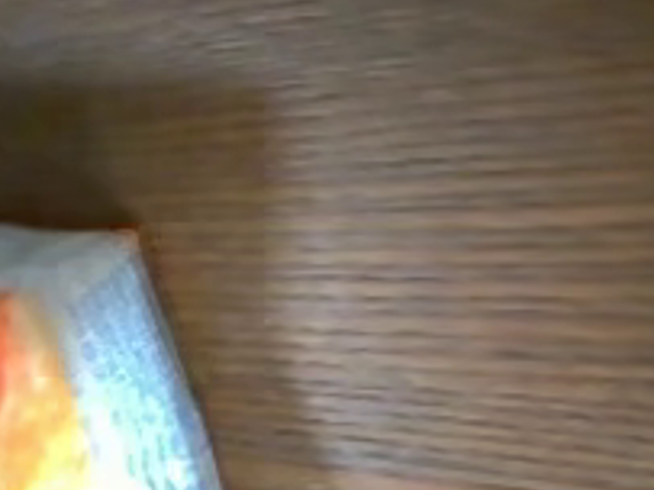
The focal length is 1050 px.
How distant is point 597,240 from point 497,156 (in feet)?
0.046

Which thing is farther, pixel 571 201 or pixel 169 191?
pixel 169 191

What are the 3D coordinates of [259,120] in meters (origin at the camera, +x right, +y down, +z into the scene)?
(-0.007, -0.014, 0.128)

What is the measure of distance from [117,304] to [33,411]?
1.8 cm

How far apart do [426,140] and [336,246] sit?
0.065ft

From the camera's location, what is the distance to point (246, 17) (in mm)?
123

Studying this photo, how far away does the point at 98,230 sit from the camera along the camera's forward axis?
0.150 metres

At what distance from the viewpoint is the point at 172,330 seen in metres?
0.151

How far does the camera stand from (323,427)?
143mm

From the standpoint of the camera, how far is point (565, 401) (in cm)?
12.1

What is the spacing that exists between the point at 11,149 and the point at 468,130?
0.071 m

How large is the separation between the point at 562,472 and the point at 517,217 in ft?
0.111

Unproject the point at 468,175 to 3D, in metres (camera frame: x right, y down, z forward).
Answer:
(0.016, -0.008, 0.116)

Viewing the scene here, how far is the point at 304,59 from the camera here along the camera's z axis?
12.1cm

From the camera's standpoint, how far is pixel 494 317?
121 mm

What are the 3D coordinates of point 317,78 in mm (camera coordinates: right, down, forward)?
(-1, -19, 121)

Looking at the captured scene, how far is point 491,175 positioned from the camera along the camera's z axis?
114 millimetres

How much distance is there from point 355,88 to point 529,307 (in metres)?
0.031

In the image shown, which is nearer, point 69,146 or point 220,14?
point 220,14

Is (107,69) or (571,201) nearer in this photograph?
(571,201)

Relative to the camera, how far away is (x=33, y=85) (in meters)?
0.146
